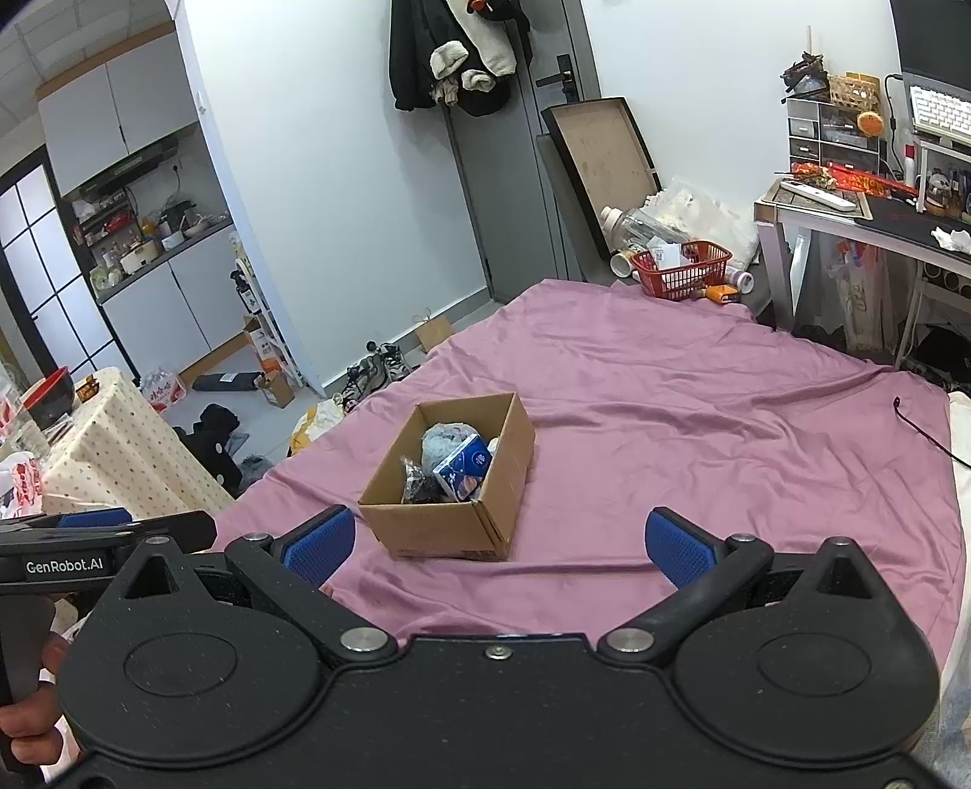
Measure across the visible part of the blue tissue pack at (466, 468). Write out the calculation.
True size ≈ 7.4 cm
Edge pixels: (444, 489), (488, 450)
Size in pixels = sqrt((488 - 444)^2 + (489 - 450)^2) = 59 px
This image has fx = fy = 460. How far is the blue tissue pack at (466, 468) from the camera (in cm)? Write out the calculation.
Depth = focal length * true size / size in pixels = 460 * 7.4 / 59 = 57.7 cm
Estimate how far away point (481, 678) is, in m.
0.050
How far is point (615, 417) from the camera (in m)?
0.635
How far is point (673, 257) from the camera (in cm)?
90.5
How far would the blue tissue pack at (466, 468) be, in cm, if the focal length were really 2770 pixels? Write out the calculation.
Depth = focal length * true size / size in pixels = 2770 * 7.4 / 59 = 347.4 cm
